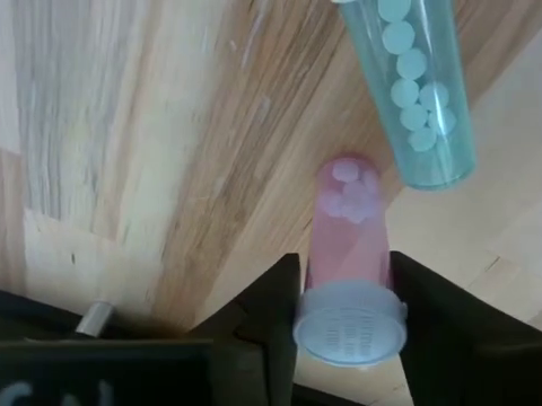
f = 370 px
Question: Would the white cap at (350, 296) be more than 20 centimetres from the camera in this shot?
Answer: no

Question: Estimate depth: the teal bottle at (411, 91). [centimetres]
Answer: 8.5 centimetres

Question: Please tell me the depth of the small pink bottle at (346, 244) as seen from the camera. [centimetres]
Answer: 9.3 centimetres

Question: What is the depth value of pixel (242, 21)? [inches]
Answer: 4.0 inches

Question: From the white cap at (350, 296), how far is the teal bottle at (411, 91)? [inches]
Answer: 2.0 inches

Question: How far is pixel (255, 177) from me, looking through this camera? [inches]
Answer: 5.3 inches

